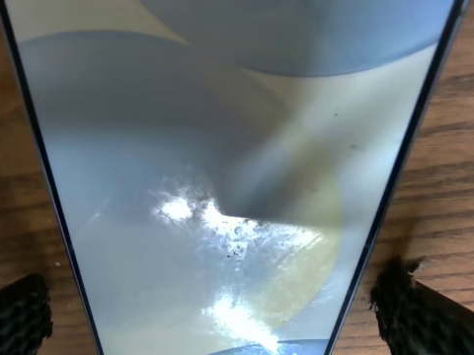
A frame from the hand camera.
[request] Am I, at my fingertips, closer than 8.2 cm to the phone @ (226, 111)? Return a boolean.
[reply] true
